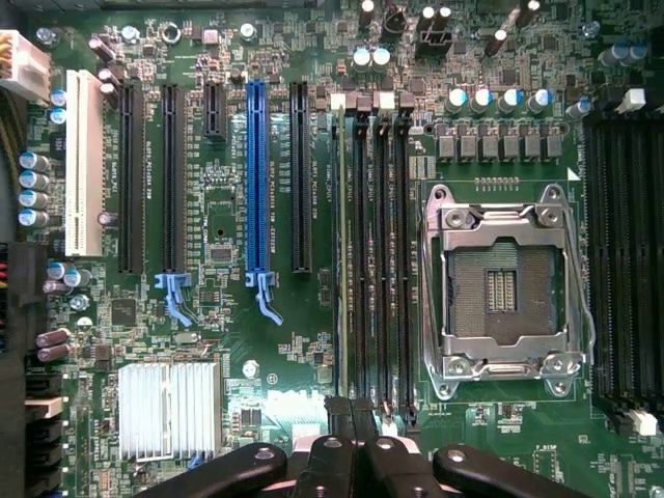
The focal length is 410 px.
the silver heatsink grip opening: 47mm
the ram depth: 195mm
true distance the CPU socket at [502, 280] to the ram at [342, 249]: 79mm
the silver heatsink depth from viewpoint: 188mm
